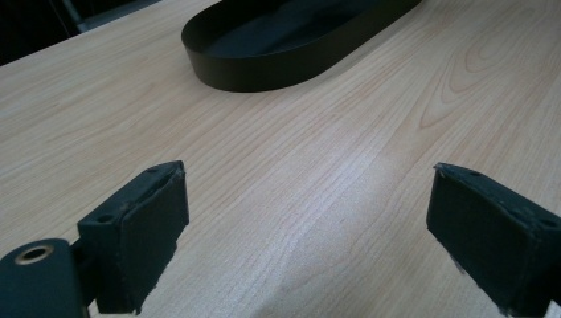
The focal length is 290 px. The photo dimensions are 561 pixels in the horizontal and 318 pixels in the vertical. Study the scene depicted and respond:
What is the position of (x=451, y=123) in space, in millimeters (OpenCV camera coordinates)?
(107, -22, 179)

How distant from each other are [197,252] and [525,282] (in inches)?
5.10

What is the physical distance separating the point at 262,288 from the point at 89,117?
22.6 cm

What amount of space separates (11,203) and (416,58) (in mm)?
317

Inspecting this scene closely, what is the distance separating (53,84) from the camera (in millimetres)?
314

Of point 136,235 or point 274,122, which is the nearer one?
point 136,235

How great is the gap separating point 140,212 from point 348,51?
0.232 meters

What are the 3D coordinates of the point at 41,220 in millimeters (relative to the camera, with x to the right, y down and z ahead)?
(-150, 38, 178)

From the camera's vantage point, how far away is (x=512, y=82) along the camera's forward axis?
0.642 feet

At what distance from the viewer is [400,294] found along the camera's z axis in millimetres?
119

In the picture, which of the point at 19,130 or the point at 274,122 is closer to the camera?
the point at 274,122

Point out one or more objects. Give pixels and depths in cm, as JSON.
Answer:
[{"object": "tray", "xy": [265, 65], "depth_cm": 21.9}]

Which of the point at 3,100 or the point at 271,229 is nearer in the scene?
the point at 271,229

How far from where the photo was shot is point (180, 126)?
0.223 metres

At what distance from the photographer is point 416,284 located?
12.0cm

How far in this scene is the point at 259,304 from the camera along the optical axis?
0.410 ft

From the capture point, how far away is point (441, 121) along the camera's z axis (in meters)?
0.182

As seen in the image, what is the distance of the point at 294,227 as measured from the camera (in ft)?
0.485
